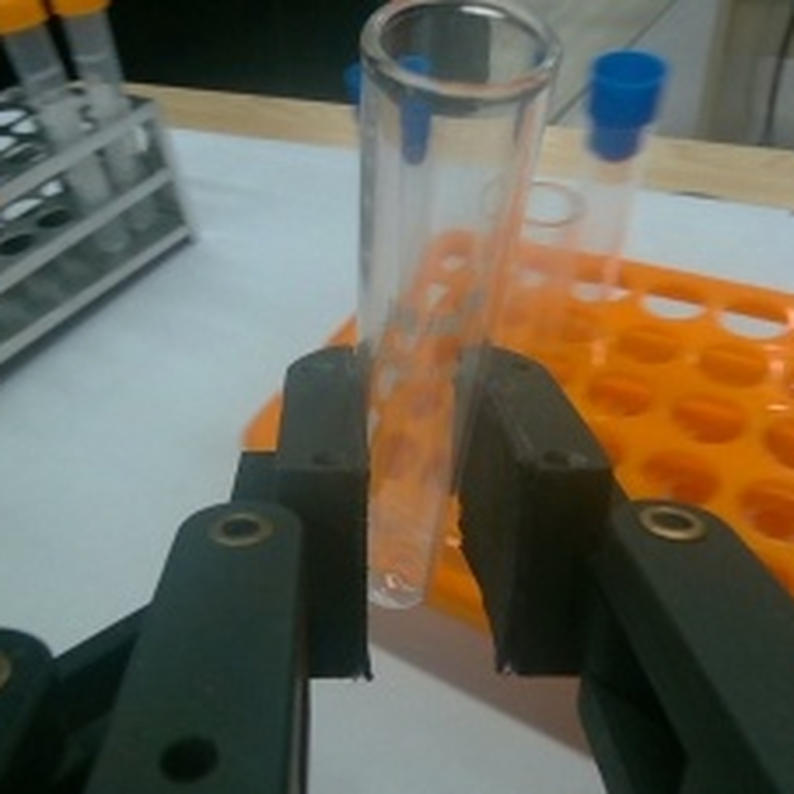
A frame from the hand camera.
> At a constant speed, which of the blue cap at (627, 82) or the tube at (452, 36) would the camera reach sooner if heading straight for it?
the tube
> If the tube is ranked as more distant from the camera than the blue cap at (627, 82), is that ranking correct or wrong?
wrong
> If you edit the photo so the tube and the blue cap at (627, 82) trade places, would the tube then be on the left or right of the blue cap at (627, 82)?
right
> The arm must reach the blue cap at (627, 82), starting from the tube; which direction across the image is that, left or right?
right
